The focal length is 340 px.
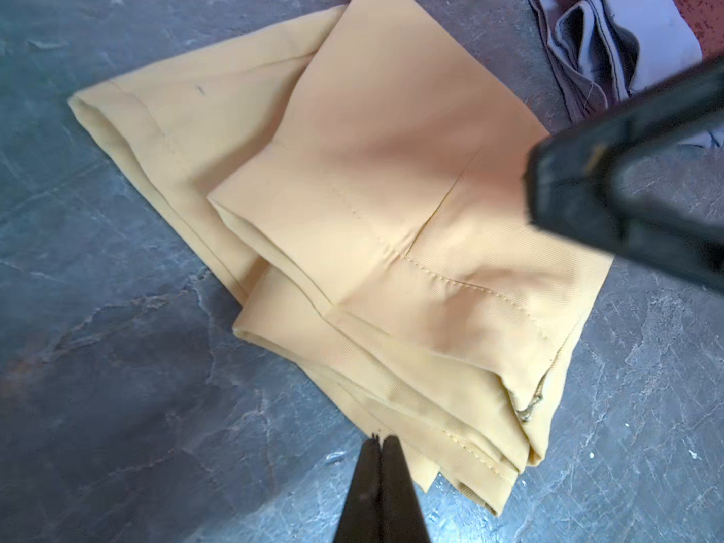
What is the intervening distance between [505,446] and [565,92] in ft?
0.955

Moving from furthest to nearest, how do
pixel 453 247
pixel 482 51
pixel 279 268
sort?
pixel 482 51
pixel 453 247
pixel 279 268

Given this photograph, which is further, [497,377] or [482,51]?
[482,51]

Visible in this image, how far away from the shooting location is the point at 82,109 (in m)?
0.148

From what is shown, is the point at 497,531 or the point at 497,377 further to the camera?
the point at 497,531

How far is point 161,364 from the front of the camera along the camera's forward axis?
147mm

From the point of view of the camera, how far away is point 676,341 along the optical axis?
0.254m

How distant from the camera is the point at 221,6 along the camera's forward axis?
206 mm

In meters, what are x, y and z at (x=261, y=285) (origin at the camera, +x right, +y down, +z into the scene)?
(-0.041, 0.005, 0.145)

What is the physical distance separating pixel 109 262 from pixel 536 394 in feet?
0.612

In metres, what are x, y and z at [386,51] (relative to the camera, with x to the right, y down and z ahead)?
(0.015, -0.120, 0.194)

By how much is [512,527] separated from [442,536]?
41mm

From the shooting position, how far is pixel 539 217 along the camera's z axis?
0.211 ft

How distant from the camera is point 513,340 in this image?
0.138m

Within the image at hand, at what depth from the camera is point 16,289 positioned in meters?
0.140

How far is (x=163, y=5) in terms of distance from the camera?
19.4 centimetres

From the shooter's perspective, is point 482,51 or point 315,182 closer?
point 315,182

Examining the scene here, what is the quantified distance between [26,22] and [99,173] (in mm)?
81

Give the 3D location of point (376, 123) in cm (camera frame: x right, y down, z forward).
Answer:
(0.8, -7.3, 17.8)

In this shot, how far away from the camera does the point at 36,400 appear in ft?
0.434

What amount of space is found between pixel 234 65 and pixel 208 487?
0.182m

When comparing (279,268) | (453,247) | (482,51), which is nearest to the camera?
(279,268)

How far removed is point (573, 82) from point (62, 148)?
36.6cm
